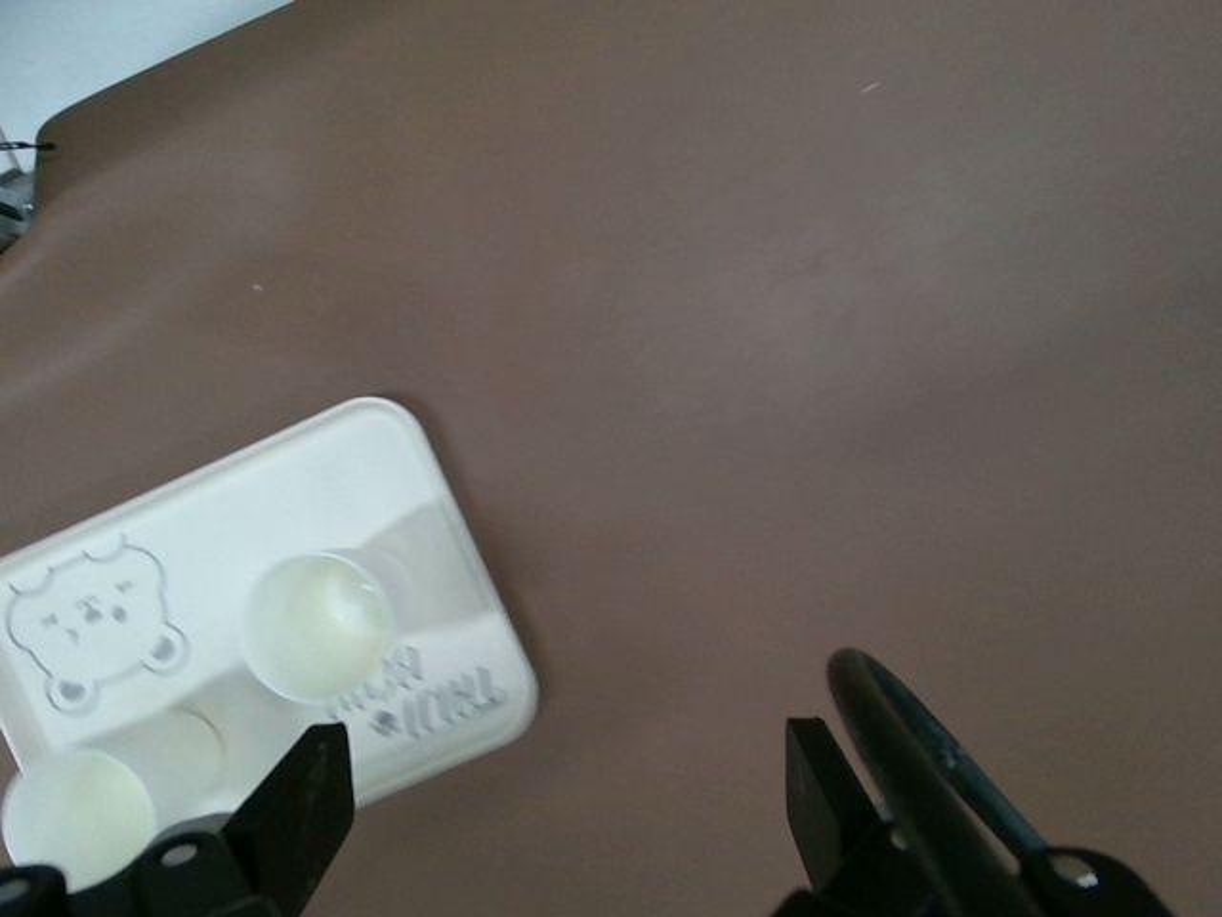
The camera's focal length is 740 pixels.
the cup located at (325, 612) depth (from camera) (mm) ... 446
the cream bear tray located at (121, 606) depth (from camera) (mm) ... 448
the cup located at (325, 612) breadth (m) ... 0.09
